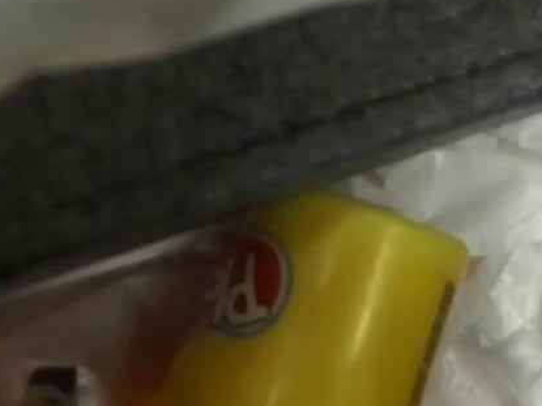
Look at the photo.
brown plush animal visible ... no
yellow tub pixel ... (x=319, y=368)
sensor-to-spot at (x=54, y=252) distance ... 5.1 inches
